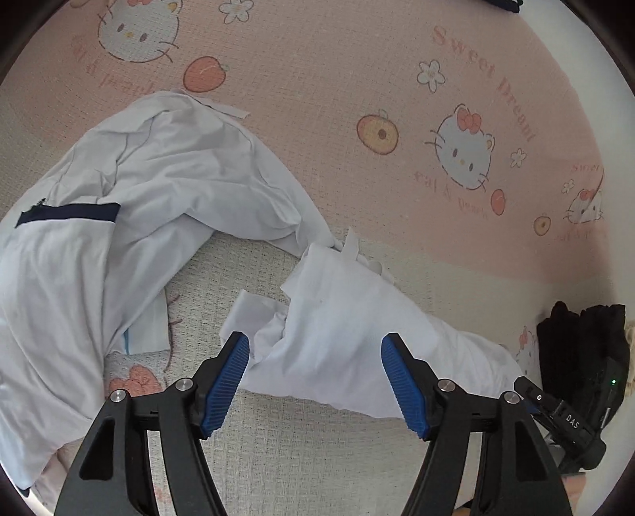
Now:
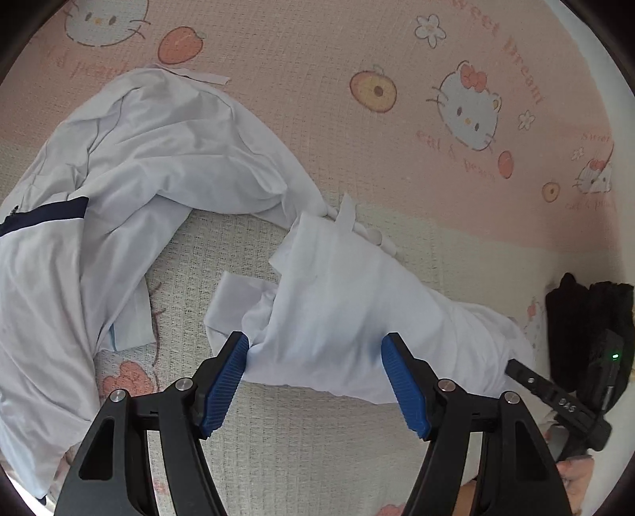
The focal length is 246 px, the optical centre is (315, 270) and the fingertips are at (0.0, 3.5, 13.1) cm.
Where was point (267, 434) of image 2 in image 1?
[270, 446]
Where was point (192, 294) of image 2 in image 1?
[209, 308]
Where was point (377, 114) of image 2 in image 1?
[380, 156]
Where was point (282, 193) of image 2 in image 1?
[296, 224]
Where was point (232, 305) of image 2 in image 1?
[247, 320]
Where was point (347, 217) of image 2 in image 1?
[351, 249]
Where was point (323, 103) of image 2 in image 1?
[332, 143]
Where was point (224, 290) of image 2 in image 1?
[241, 307]
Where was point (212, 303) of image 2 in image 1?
[228, 317]
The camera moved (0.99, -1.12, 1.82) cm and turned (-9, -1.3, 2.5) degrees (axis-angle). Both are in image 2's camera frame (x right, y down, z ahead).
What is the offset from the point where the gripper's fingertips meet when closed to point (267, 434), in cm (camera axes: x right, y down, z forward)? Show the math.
Match in image 1: (270, 446)
Lens distortion: too large to triangulate
Depth ≈ 13.9 cm
Right of the camera ≈ -3.3 cm
Down from the camera ≈ 11.3 cm
Offset = (right, down, depth) - fingertips = (-3.3, 11.3, 13.9) - (0.0, 3.5, 13.1) = (-3.3, 7.8, 0.8) cm
Would closing now pinch that exact spot? no
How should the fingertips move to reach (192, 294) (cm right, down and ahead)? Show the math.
Match in image 1: (209, 308)
Lens distortion: too large to triangulate
Depth ≈ 14.7 cm
Right of the camera ≈ -8.1 cm
Down from the camera ≈ 1.6 cm
Offset = (right, down, depth) - fingertips = (-8.1, 1.6, 14.7) - (0.0, 3.5, 13.1) = (-8.1, -1.9, 1.6) cm
Would closing now pinch that exact spot? no
